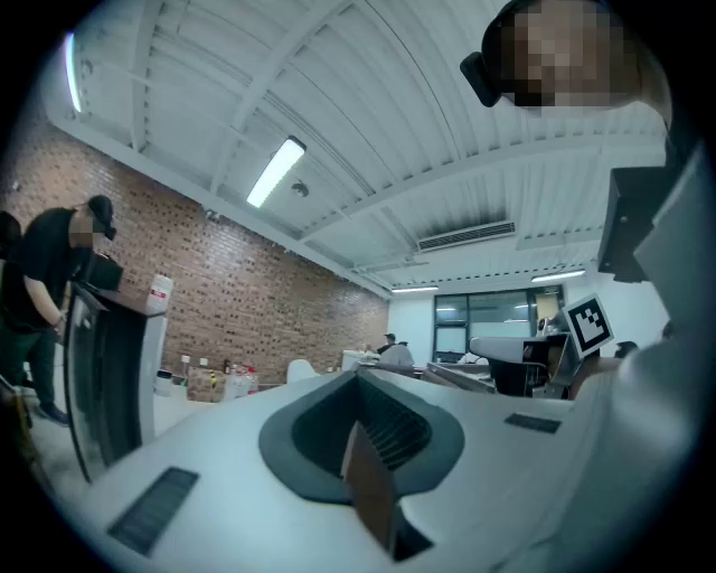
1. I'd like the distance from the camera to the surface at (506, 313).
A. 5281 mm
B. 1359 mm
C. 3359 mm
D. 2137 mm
A
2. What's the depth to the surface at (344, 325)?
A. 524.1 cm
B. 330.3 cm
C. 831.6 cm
A
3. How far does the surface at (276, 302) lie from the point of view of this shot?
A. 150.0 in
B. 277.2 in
A
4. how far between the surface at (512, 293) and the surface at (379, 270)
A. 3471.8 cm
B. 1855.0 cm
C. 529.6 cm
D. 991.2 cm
C
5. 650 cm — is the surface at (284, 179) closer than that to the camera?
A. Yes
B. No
A
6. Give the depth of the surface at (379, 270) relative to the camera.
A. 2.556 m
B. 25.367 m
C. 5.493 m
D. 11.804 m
C
